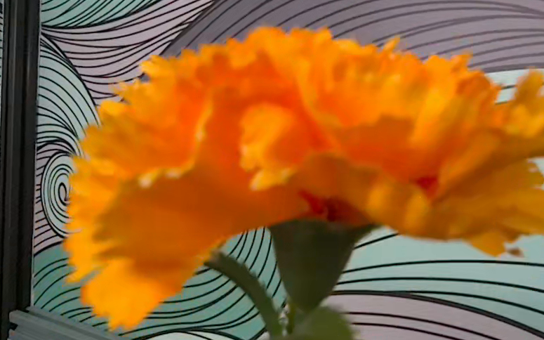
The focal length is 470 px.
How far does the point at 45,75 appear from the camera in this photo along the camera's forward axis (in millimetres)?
612

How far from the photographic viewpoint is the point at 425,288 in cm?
33.9

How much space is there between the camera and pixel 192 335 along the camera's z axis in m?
0.469

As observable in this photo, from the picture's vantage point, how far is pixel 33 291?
62.0 cm

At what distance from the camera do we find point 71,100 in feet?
1.904

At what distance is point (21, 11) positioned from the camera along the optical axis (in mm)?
608

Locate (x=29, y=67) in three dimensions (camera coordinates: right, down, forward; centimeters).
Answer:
(-31.5, -12.6, 61.8)

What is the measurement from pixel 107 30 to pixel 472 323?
1.521 feet

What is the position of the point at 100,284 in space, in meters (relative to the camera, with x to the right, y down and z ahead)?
(-0.031, 0.019, 0.087)

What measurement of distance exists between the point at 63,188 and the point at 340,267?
0.554 metres

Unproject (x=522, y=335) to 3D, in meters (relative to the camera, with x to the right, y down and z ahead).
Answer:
(0.162, 0.099, 0.304)

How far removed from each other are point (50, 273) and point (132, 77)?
0.859 feet

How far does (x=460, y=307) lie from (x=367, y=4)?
21.8 cm

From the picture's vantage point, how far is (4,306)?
0.606m

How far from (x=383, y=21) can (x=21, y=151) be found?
490 millimetres

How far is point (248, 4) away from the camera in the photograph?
0.428m

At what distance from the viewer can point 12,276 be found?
60.9cm
